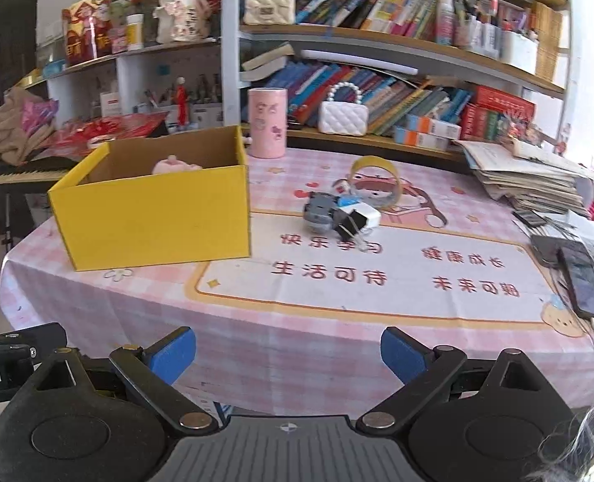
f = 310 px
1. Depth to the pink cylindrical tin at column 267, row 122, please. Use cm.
It's 66.6 cm away.
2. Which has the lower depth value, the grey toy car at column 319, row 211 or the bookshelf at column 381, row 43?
Pretty sure it's the grey toy car.
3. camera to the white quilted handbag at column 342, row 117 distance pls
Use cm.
The depth is 75.9 cm.
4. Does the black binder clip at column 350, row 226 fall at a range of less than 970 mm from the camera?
yes
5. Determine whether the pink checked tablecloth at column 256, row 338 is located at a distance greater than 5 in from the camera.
yes
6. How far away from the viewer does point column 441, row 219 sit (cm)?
50.4 cm, roughly.
